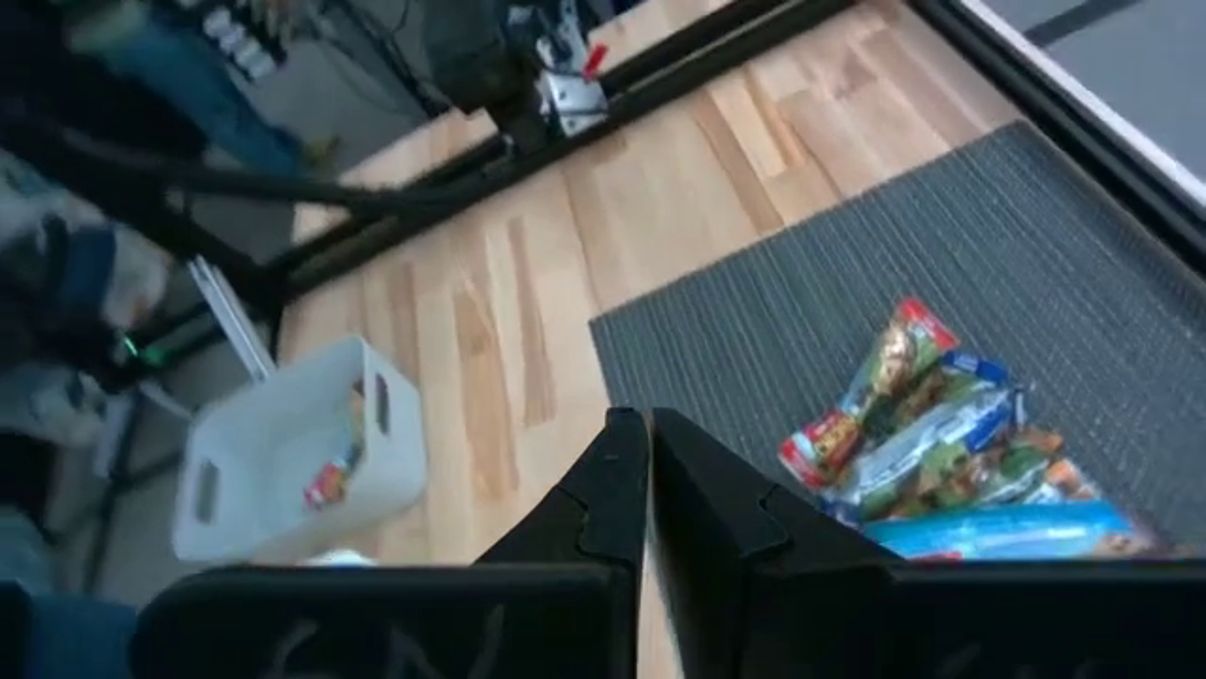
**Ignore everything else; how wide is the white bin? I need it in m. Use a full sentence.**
The estimated width of the white bin is 0.216 metres.

